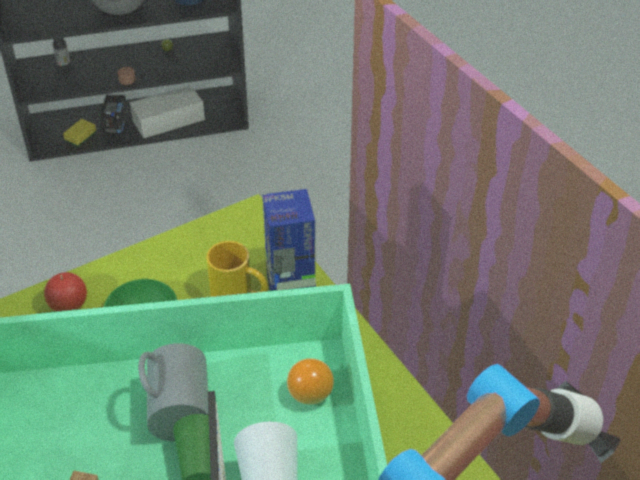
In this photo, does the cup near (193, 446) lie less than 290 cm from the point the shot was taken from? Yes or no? Yes.
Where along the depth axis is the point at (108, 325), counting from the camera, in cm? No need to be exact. 158
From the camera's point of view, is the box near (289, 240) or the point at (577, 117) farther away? point at (577, 117)
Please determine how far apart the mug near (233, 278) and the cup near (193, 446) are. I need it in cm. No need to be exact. 32
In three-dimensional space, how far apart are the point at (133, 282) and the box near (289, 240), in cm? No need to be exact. 29
